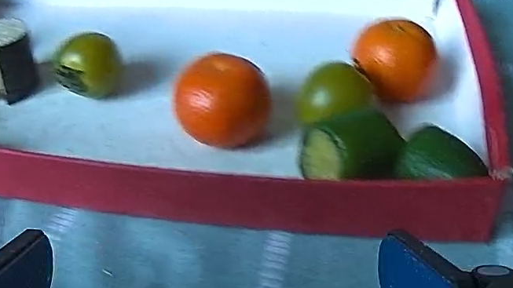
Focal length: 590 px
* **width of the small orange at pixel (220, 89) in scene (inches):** 1.7
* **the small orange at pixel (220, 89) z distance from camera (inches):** 10.0
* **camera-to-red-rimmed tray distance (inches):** 13.9
